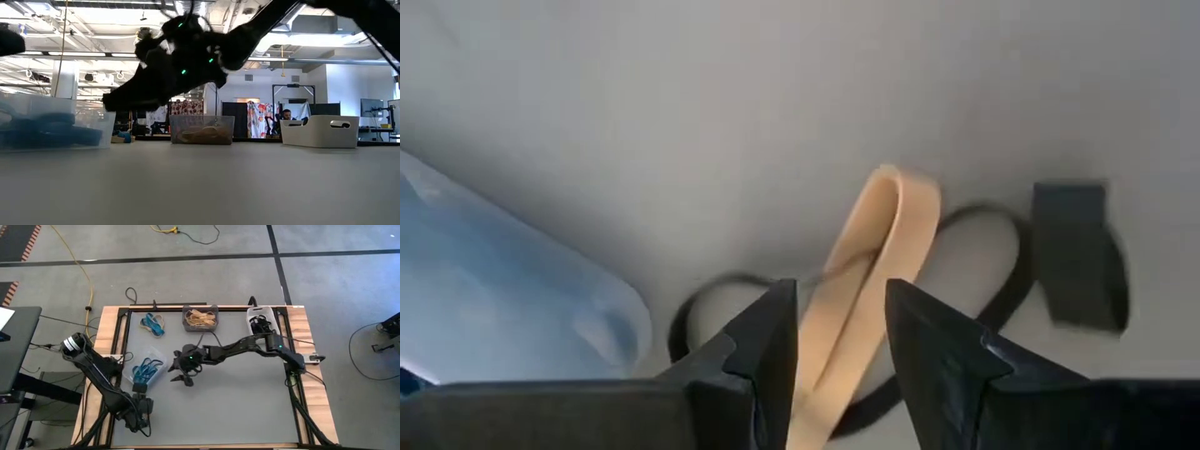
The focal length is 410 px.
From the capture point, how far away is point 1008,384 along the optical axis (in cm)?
5.6

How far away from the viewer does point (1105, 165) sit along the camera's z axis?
140mm

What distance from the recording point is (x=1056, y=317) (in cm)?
14.8

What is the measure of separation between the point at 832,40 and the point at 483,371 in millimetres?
173

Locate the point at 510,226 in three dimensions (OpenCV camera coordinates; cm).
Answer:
(-12.3, -0.1, 16.8)

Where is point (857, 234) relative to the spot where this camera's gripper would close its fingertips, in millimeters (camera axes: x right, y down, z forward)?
(10, -17, 41)

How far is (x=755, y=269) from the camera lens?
0.536ft

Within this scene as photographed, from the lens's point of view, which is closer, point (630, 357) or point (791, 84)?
point (791, 84)

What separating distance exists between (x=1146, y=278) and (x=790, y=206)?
0.441 feet

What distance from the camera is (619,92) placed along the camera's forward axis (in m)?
0.15

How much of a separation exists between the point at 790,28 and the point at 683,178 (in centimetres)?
6.8

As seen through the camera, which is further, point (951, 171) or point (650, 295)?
point (650, 295)

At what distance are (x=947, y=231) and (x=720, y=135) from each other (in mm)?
92

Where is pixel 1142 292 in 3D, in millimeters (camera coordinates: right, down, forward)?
(126, 24, 149)

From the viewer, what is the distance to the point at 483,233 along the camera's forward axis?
16.3 centimetres

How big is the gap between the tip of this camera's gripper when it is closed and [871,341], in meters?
0.06

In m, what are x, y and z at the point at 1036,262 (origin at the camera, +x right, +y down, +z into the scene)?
(0.080, 0.012, 0.138)

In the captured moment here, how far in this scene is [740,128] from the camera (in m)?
0.15

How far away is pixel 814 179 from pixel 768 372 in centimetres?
9.6

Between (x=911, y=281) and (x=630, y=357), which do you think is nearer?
(x=911, y=281)

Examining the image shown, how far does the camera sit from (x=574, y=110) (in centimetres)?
15.7

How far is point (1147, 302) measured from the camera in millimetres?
149

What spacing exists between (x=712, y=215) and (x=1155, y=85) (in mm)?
161

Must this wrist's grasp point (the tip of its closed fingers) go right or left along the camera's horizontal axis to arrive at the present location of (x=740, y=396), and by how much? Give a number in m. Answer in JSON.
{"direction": "left", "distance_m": 0.018}

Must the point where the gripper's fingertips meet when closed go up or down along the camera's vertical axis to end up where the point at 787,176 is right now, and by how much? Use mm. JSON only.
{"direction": "up", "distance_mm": 39}
